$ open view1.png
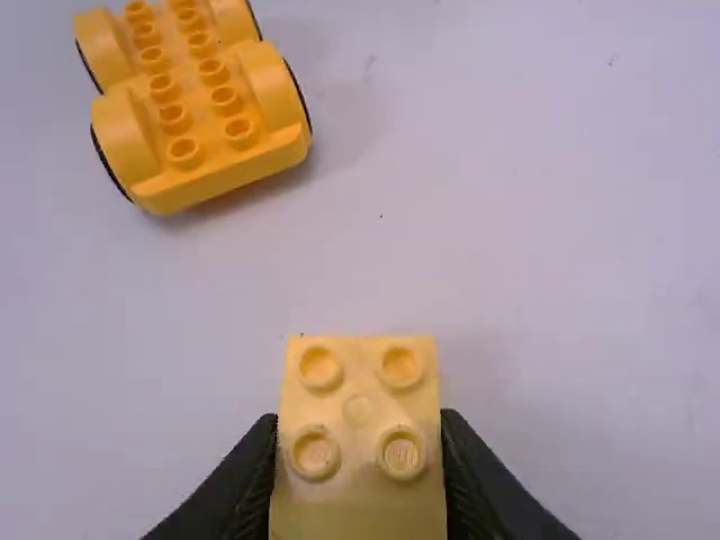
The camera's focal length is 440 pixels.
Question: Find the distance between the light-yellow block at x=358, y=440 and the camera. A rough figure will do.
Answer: 3 in

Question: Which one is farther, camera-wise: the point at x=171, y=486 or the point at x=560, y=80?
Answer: the point at x=560, y=80

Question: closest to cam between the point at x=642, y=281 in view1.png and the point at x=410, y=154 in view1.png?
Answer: the point at x=642, y=281 in view1.png

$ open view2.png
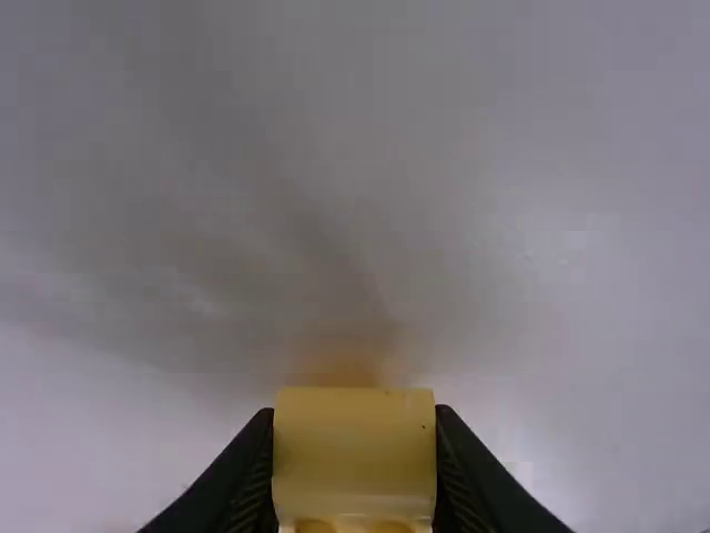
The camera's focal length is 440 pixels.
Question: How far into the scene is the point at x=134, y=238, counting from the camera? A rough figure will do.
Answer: 3 in

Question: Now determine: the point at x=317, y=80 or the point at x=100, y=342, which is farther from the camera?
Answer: the point at x=100, y=342

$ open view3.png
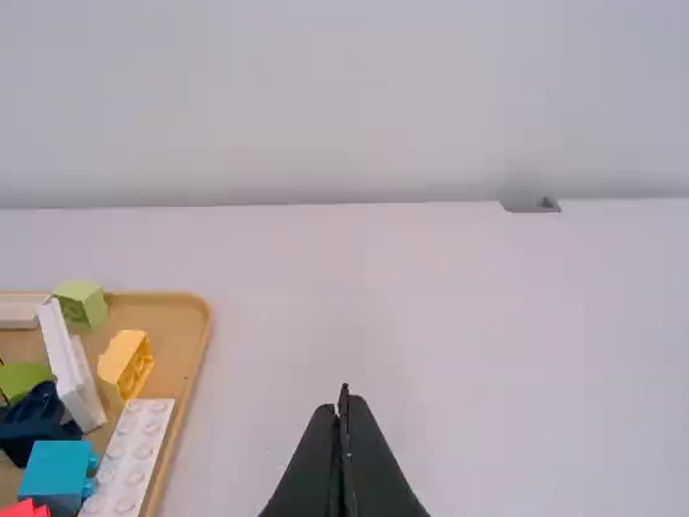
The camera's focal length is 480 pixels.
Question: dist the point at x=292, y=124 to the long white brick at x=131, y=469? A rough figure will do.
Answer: 15 in

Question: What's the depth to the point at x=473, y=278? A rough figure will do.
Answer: 18 in

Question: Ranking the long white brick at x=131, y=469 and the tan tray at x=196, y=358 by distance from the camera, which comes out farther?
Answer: the tan tray

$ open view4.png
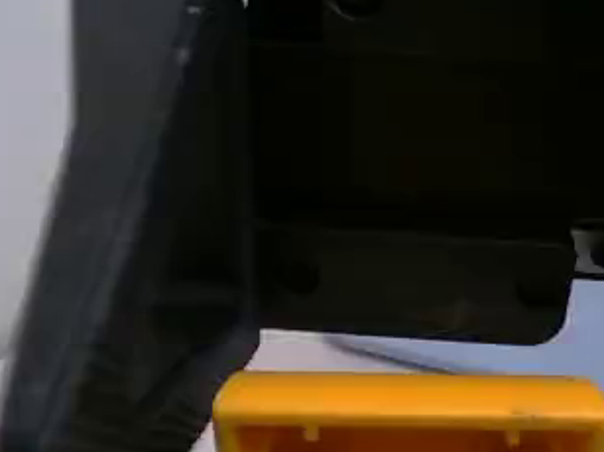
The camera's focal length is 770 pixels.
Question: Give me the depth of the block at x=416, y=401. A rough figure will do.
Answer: 3 in

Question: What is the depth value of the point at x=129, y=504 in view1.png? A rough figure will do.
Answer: 4 in

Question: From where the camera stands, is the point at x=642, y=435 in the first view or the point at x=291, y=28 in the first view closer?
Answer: the point at x=642, y=435 in the first view

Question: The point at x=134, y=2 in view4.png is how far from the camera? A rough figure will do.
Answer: 3 in

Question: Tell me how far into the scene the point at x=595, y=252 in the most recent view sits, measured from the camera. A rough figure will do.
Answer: 5 in

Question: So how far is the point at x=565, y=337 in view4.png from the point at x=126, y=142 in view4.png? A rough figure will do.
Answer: 23 in

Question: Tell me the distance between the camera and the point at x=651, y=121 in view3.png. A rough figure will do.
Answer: 22 in

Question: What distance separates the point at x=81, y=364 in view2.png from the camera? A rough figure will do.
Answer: 4 in

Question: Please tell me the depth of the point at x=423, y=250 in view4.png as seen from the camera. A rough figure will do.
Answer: 5 in

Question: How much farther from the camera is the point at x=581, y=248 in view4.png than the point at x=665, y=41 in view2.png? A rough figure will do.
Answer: 2 in

